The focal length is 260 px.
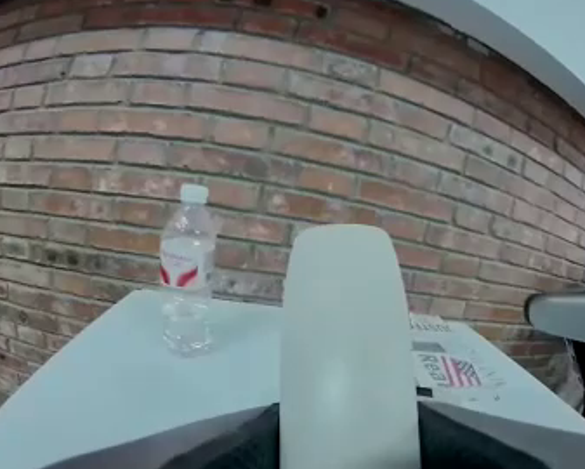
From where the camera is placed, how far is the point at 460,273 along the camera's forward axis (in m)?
0.566

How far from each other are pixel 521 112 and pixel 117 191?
38.11 inches

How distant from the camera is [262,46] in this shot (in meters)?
0.489

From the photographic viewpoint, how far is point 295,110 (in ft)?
1.666

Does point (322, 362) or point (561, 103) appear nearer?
point (322, 362)

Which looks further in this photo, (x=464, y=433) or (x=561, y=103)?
(x=561, y=103)

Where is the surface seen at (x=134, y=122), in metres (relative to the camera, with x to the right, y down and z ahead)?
(-0.321, -0.230, 0.502)

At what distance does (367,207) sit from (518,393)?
46.4 cm

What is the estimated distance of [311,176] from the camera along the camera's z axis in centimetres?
52.6

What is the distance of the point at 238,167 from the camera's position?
0.520 meters

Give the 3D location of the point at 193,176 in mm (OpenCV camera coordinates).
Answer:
(-195, -116, 520)

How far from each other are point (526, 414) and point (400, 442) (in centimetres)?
41.8

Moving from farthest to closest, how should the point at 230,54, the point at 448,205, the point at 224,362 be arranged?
the point at 448,205 → the point at 230,54 → the point at 224,362

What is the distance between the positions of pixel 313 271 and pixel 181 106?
0.532 metres

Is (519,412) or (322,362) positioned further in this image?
(519,412)

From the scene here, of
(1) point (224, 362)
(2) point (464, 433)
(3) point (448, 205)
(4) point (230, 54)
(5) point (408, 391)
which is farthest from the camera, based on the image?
(3) point (448, 205)

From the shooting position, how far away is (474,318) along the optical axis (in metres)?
0.587

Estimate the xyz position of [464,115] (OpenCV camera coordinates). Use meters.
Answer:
(0.380, -0.292, 0.513)

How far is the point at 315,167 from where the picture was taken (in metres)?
0.524

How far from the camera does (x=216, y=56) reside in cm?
49.0

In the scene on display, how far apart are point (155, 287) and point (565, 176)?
1.139 meters

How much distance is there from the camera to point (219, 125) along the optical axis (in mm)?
509

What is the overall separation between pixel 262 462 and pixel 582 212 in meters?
1.078
